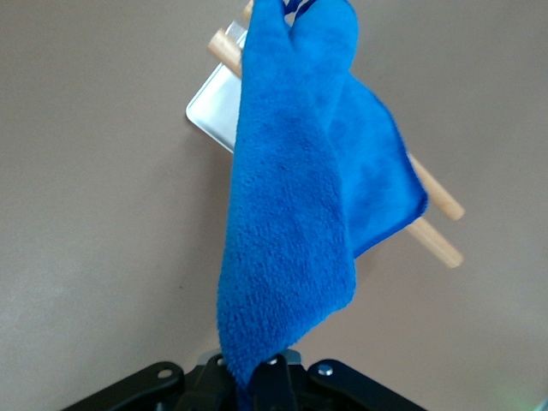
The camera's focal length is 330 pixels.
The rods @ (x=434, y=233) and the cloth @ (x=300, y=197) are one hundred fifty-five millimetres apart.
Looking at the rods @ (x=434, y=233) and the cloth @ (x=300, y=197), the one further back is the rods.
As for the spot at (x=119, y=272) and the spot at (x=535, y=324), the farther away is the spot at (x=535, y=324).
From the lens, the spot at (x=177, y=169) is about three hundred twenty-three millimetres away.
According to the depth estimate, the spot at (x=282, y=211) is one hundred thirty-seven millimetres from the camera.
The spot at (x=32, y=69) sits two hundred eighty-four millimetres from the camera.
